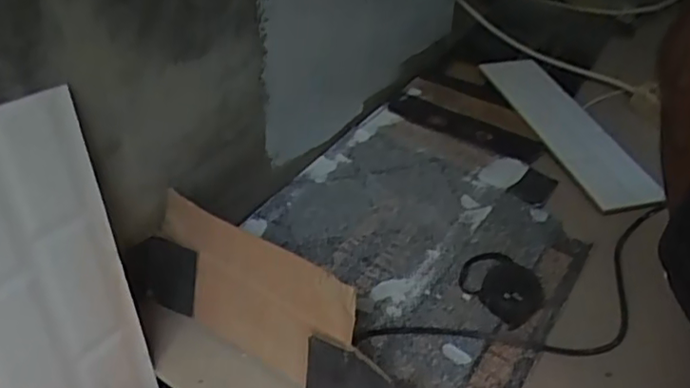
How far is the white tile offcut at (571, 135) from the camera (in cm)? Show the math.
Endpoints: (494, 62), (639, 205)
True size ≈ 33.8 cm
Apparent size = √((639 - 494)² + (205 - 62)²) = 204 px
Focal length ≈ 610 px
Depth = focal length × true size / apparent size = 610 × 33.8 / 204 = 101.1 cm
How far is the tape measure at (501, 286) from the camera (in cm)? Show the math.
Endpoints: (469, 259), (536, 312)
True size ≈ 10.2 cm
Apparent size = √((536 - 469)² + (312 - 259)²) = 85 px
Depth = focal length × true size / apparent size = 610 × 10.2 / 85 = 73.2 cm
